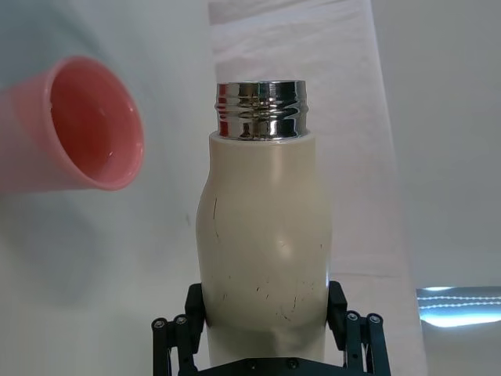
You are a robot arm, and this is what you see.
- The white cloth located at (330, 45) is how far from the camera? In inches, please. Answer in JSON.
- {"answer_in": 23.5}
